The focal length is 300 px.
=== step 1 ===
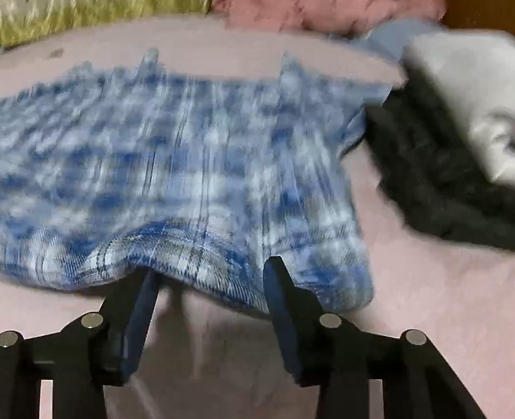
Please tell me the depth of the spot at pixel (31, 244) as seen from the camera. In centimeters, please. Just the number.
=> 12.9
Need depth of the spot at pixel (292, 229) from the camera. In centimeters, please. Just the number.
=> 16.6
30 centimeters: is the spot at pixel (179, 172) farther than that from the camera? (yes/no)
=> no
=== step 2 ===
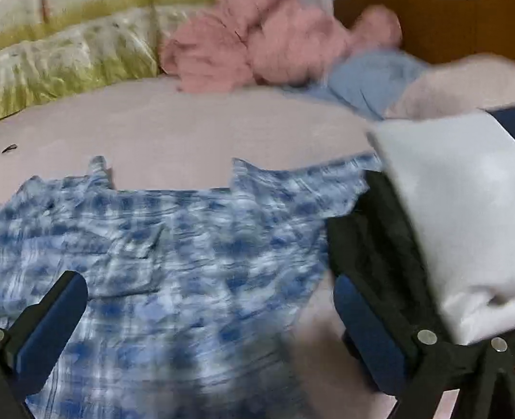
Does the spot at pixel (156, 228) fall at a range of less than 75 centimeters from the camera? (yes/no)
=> yes
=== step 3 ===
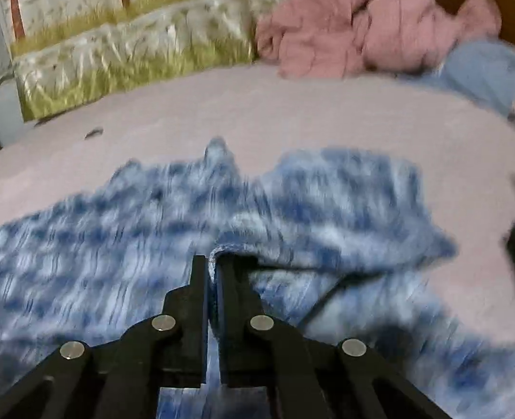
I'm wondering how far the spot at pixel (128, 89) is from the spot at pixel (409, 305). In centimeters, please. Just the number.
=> 129.0
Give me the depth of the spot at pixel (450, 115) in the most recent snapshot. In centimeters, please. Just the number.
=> 45.5
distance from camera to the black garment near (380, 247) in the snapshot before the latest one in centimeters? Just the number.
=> 23.4
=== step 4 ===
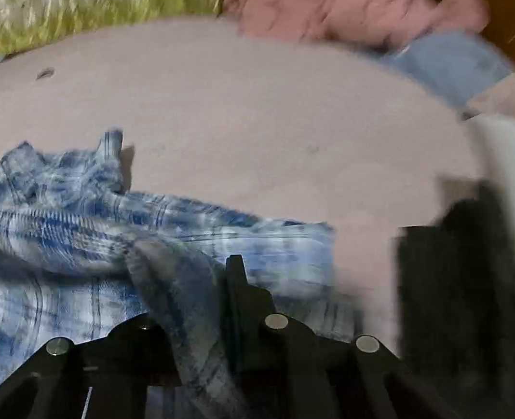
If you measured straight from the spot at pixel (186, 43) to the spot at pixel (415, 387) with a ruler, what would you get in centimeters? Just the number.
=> 85.4
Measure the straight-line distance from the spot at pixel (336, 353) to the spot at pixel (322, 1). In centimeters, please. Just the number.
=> 90.0
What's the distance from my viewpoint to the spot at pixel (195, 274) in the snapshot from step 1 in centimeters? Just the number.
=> 11.6
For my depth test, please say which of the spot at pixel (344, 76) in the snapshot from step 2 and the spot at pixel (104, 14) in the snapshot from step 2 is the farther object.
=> spot at pixel (104, 14) in the snapshot from step 2
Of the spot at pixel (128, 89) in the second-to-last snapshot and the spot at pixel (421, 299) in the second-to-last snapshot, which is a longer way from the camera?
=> spot at pixel (128, 89) in the second-to-last snapshot
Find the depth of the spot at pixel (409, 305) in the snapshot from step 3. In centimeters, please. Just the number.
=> 18.2
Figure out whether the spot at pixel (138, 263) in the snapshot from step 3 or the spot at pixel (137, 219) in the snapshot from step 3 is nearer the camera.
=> spot at pixel (138, 263) in the snapshot from step 3
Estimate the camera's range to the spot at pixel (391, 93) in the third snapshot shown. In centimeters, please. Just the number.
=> 59.6
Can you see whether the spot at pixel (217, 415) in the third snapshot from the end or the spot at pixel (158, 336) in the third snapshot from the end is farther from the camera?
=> spot at pixel (158, 336) in the third snapshot from the end
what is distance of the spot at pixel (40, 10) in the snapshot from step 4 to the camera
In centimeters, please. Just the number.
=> 79.1
